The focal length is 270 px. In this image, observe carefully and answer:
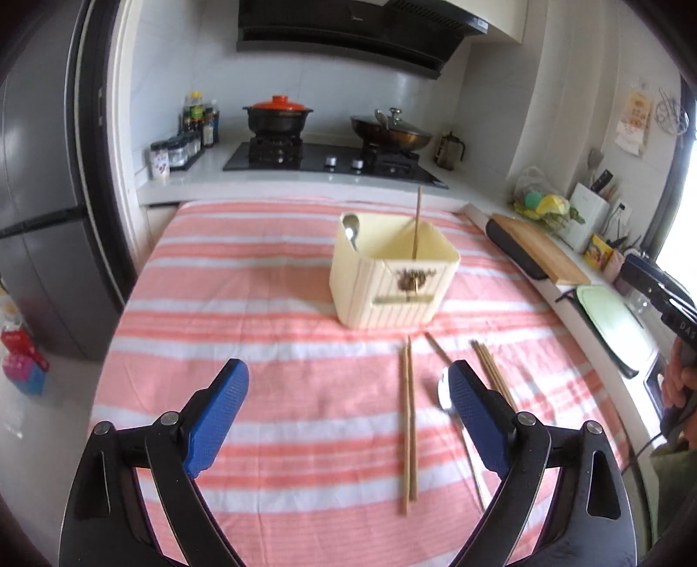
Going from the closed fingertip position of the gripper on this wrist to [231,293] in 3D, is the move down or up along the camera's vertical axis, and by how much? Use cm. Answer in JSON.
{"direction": "up", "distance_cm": 2.8}

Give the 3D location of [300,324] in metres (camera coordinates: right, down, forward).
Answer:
(-0.064, 0.051, 0.378)

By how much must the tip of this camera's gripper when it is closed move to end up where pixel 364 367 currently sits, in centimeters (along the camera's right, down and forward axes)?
(2.5, 6.8, 21.3)

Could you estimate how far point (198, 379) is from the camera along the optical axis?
0.28m

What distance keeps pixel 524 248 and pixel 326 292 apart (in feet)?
1.77

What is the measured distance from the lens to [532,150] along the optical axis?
782 millimetres

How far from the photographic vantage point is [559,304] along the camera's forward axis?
481mm

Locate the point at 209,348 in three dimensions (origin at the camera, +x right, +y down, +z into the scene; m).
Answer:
(-0.181, 0.079, 0.318)

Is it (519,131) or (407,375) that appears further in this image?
(519,131)

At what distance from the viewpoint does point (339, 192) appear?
0.70m

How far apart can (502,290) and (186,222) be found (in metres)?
0.74

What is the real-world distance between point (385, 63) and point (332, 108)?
0.32 meters

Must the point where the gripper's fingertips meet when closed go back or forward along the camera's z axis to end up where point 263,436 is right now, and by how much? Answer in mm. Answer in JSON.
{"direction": "forward", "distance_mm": 120}

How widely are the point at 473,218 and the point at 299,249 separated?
0.59m

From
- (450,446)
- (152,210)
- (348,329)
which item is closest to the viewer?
(450,446)

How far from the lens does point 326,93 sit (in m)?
0.95

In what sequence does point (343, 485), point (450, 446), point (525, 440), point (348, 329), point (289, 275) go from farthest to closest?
point (289, 275)
point (348, 329)
point (450, 446)
point (343, 485)
point (525, 440)

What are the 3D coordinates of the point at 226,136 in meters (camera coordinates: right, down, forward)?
(-0.535, -0.679, 0.979)

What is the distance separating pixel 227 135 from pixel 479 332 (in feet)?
3.96

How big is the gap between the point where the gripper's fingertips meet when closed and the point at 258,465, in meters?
0.20

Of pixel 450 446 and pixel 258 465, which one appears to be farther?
pixel 450 446

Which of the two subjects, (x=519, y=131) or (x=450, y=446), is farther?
(x=519, y=131)

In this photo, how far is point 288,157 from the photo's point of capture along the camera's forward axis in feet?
2.66

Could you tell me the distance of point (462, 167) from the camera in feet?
3.65

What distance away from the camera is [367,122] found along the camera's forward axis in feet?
2.58

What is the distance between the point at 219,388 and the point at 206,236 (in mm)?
505

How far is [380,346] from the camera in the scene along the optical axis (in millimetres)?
375
